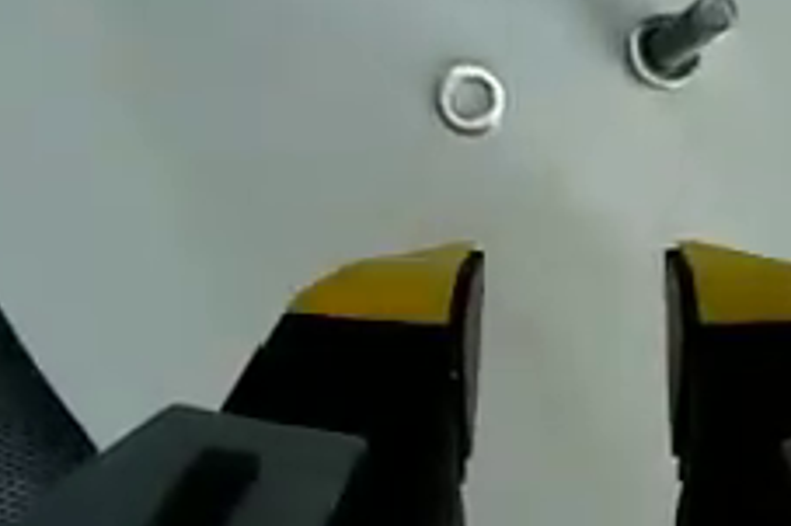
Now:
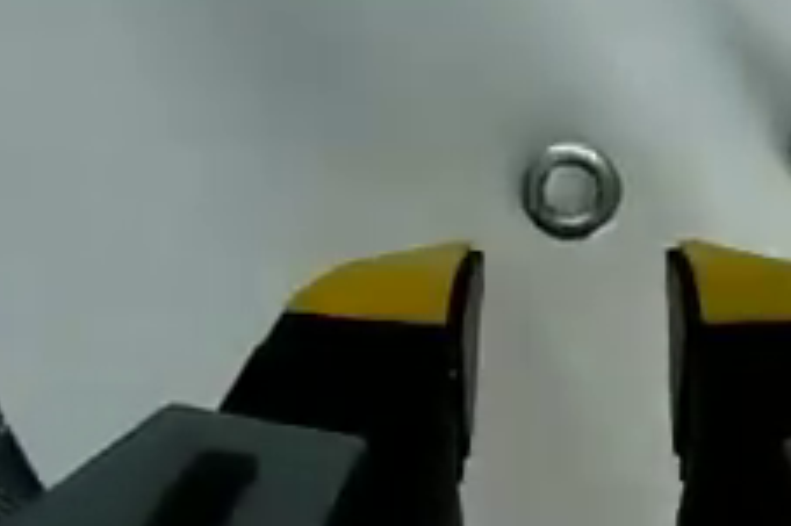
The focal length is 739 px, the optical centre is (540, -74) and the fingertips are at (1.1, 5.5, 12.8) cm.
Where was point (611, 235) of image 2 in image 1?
[502, 133]
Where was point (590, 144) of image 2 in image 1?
[483, 66]
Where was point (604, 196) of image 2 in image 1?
[495, 103]
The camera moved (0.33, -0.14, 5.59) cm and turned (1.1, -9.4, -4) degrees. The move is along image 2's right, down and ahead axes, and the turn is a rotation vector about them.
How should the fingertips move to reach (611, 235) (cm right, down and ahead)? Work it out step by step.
Same point in image 1: (502, 133)
Lens distortion: too large to triangulate
Depth ~ 13.1 cm
Right of the camera ~ 1.3 cm
Down from the camera ~ 5.9 cm
Offset = (right, down, depth) - fingertips = (1.3, 5.9, 13.1) - (1.1, 5.5, 12.8) = (0.2, 0.4, 0.3) cm
Between the fingers? yes
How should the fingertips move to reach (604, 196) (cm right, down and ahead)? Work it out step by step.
Same point in image 1: (495, 103)
Lens distortion: too large to triangulate
Depth ~ 13.3 cm
Right of the camera ~ 1.2 cm
Down from the camera ~ 5.1 cm
Offset = (right, down, depth) - fingertips = (1.2, 5.1, 13.3) - (1.1, 5.5, 12.8) = (0.1, -0.4, 0.5) cm
Between the fingers? maybe
